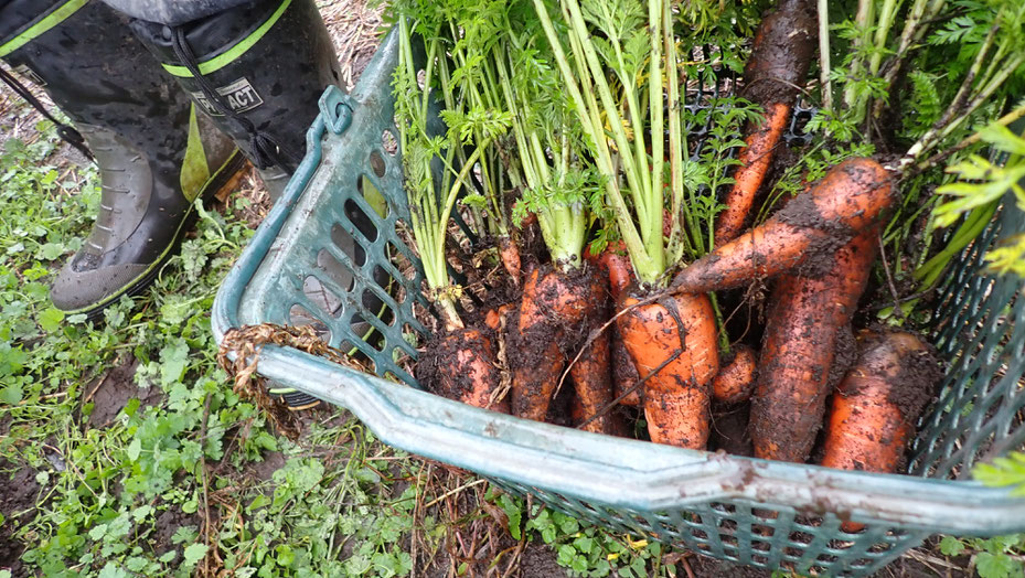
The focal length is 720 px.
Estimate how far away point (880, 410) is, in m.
0.41
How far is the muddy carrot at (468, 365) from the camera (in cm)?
46.6
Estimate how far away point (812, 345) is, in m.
0.42
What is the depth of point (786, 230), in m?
0.40
